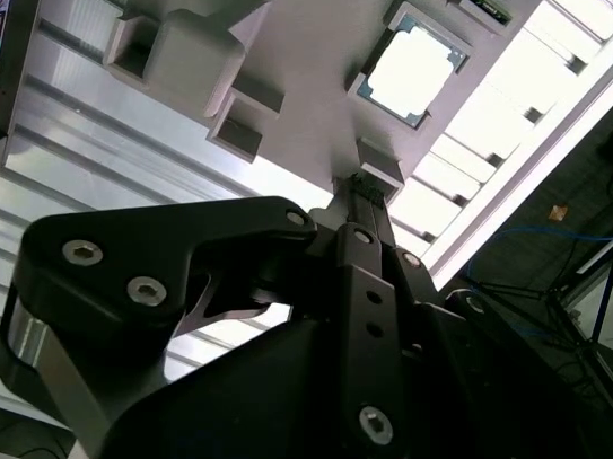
Q: Nearer to camera: the cpu @ column 411, row 73, or the spot at column 191, row 255? Format: JSON
A: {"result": "spot at column 191, row 255"}
Q: How far is the spot at column 28, row 239 from me, looking through this camera? Use cm. Format: JSON
A: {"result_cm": 7.6}
Q: 10cm — is the spot at column 370, row 418 closer than that to the camera? Format: JSON
A: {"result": true}
Q: Report the depth value at the spot at column 146, row 36. Use cm. Format: JSON
A: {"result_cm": 27.4}
Q: Work out how far the spot at column 356, row 11 is from the camera's viewpoint. Use cm. Format: JSON
A: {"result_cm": 27.0}
Q: Estimate depth: the spot at column 444, row 69. Use cm. Format: JSON
A: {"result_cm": 27.4}
Q: What depth does the camera see the spot at column 478, row 80 at? Use cm. Format: JSON
A: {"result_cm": 29.0}
Q: Between the spot at column 444, row 69 and the cpu @ column 411, row 73, what's the distance? Use cm. Format: JSON
A: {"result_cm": 2.0}
